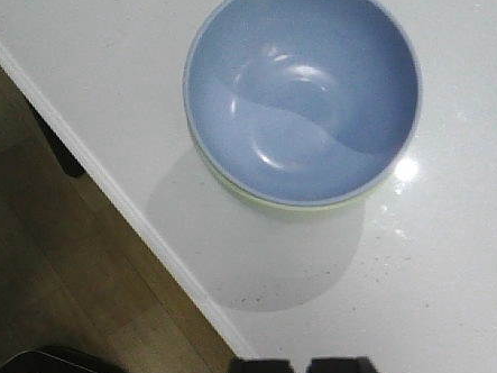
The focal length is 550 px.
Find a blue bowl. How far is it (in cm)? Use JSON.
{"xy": [303, 96], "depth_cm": 36.6}
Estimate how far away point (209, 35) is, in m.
0.315
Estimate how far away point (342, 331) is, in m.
0.341
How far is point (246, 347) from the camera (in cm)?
33.5
